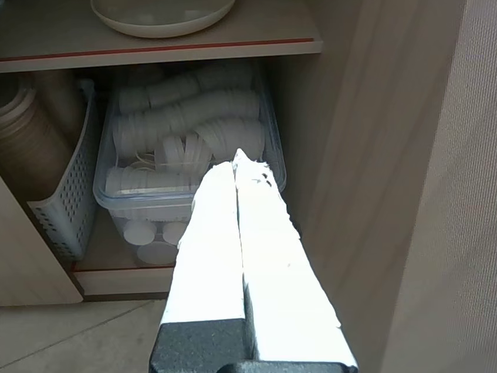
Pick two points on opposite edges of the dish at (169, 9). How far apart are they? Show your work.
Real size ≈ 18.9 cm
Edges: (91, 9), (230, 9)
Size in the image = 230 − 91 = 139 px
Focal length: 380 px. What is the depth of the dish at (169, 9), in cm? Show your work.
Distance from the camera = focal length × real size / size in the image = 380 × 18.9 / 139 = 51.7 cm
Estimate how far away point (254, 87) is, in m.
0.76
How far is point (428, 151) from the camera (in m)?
0.27
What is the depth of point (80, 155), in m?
0.71
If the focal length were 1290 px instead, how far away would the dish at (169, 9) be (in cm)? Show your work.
Distance from the camera = focal length × real size / size in the image = 1290 × 18.9 / 139 = 175.4 cm
